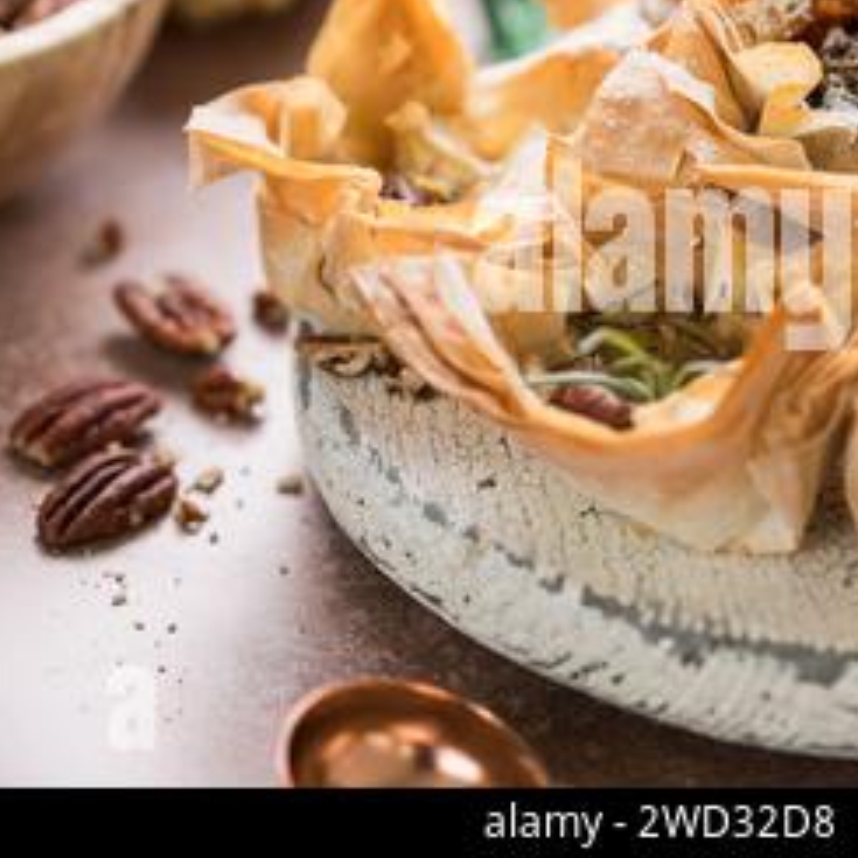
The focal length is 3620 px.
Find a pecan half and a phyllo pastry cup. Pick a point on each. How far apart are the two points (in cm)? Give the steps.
Pecan half: at (82, 421), depth ~ 62.4 cm
Phyllo pastry cup: at (649, 390), depth ~ 58.1 cm
Gap in the image plane ~ 9.8 cm
Depth gap = 62.4 - 58.1 = 4.3 cm
Straight-line distance = sqrt(gap in the image plane**2 + depth gap**2) = sqrt(9.8**2 + 4.3**2) = 10.7 cm
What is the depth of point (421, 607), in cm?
59.4
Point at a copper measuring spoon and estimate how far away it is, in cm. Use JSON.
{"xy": [400, 740], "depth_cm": 55.8}
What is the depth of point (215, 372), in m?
0.65
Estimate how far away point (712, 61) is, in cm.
59.0
